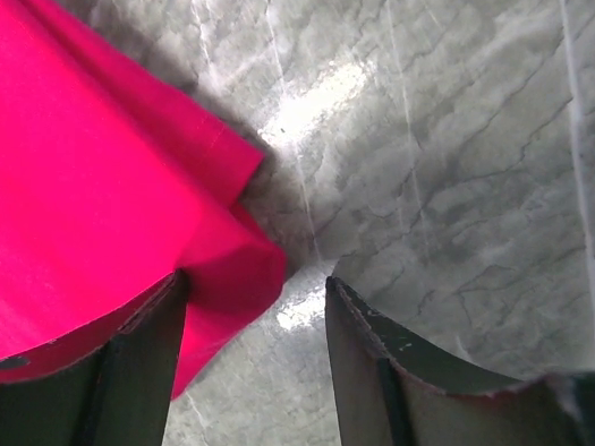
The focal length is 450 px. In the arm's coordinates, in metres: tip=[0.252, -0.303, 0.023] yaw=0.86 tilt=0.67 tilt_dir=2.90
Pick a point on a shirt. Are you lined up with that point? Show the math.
Shirt: at (58, 183)
Going straight down, the gripper lands at: (255, 285)
Gap right in the image ≈ -0.066 m
Gap up in the image ≈ 0.033 m
Image right, in the arm's axes = (cos(yaw), sin(yaw)) = (cos(0.86), sin(0.86)) = (0.652, 0.758)
Image up, in the arm's axes = (-sin(yaw), cos(yaw)) = (-0.758, 0.652)
Move = gap right × image right + gap up × image up = -0.066 × (0.652, 0.758) + 0.033 × (-0.758, 0.652) = (-0.068, -0.029) m
Target = tip + move = (0.252, -0.303) + (-0.068, -0.029) = (0.184, -0.332) m
Distance to move = √((-0.068)² + (-0.029)²) = 0.074 m
Lined up (within 0.02 m)? 0.074 ≥ 0.02, so no
